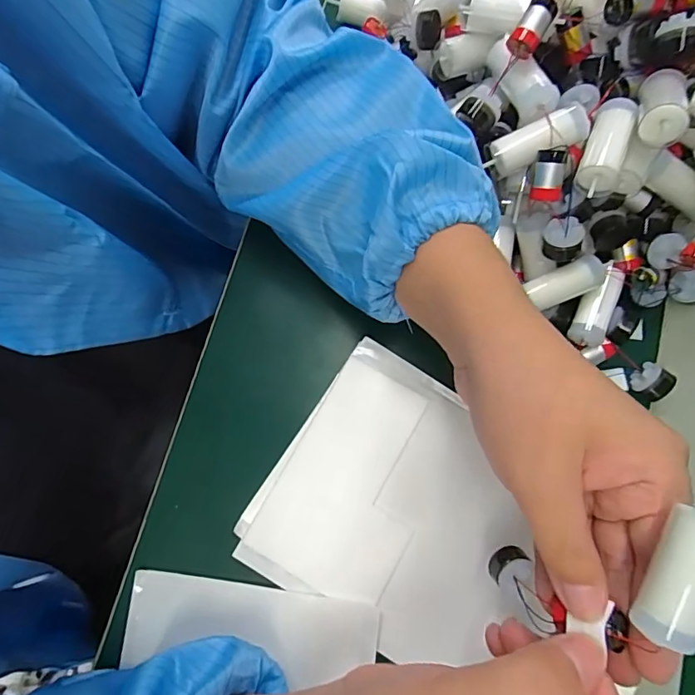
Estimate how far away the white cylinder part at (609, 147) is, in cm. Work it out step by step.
Endpoints: (623, 98), (590, 197)
Real size: about 5.5 cm
Size in the image = sqrt((623 - 590)^2 + (197 - 98)^2) = 104 px
Focal length: about 470 px
Depth = focal length * real size / size in the image = 470 * 5.5 / 104 = 24.9 cm
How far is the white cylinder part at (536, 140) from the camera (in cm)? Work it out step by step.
Endpoints: (484, 165), (589, 118)
Real size: about 6.2 cm
Size in the image = sqrt((589 - 484)^2 + (165 - 118)^2) = 115 px
Depth = focal length * real size / size in the image = 470 * 6.2 / 115 = 25.3 cm
